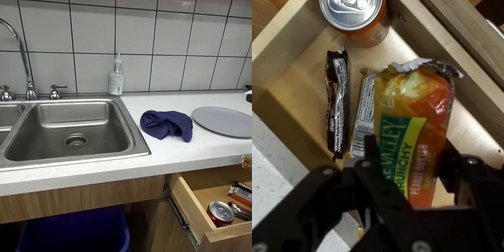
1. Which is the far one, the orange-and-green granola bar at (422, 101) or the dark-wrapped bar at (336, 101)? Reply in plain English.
The dark-wrapped bar, it's more distant.
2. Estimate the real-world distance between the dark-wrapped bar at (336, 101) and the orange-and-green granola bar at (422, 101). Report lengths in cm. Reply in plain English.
About 18.4 cm.
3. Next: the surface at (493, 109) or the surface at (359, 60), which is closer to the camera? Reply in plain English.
I'd say the surface at (493, 109).
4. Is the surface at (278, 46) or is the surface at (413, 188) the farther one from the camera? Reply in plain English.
The surface at (278, 46) is farther.
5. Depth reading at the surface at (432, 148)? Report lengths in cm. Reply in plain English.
14.3 cm.
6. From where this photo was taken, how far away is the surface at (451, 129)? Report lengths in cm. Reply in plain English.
32.6 cm or so.
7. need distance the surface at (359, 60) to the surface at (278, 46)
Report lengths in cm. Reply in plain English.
10.2 cm
